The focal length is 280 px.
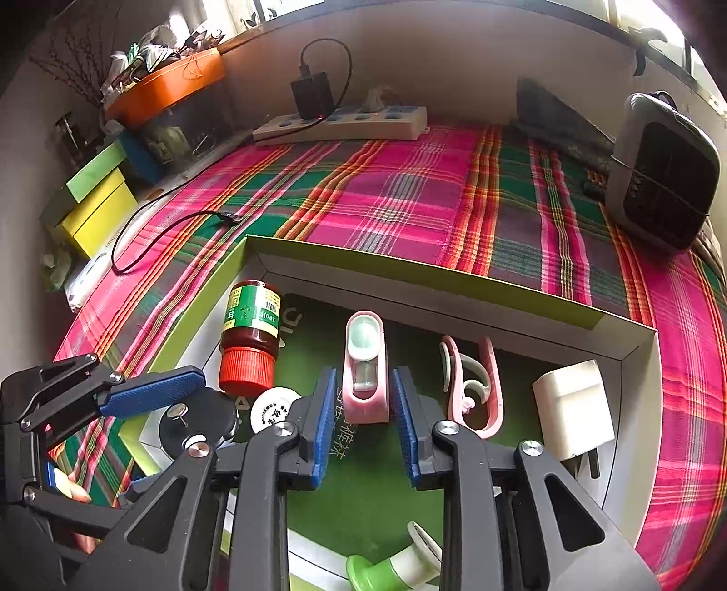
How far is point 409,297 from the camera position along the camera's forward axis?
0.14 m

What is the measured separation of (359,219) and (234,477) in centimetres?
18.7

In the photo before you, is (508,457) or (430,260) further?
(430,260)

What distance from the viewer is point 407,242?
0.607 feet

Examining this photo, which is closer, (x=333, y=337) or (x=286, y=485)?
(x=286, y=485)

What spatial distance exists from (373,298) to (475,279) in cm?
5.7

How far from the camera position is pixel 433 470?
0.06 meters

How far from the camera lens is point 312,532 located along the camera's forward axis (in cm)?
9.2

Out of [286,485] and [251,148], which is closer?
[286,485]

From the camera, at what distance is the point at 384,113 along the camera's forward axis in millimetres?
296

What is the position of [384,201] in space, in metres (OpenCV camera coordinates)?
(0.018, -0.084, 0.215)

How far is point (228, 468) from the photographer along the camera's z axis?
6.4cm

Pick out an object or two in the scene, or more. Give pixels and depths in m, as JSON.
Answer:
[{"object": "pink clip", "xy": [366, 364], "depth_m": 0.116}]

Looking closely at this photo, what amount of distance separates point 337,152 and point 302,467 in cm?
32.1

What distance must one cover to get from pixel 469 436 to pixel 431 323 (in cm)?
7.5

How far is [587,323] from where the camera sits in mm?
99

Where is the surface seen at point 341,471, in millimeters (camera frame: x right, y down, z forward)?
(-9, 74, 108)

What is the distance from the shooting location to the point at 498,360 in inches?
4.93
